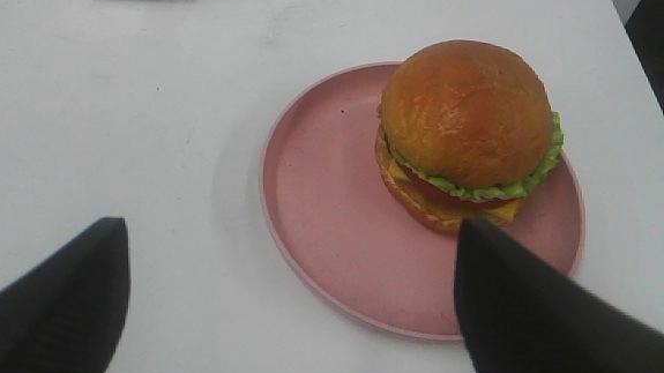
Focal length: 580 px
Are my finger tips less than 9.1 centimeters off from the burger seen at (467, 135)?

nope

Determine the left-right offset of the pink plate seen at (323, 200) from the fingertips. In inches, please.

1.0 inches right

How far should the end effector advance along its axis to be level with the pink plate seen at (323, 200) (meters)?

0.244 meters

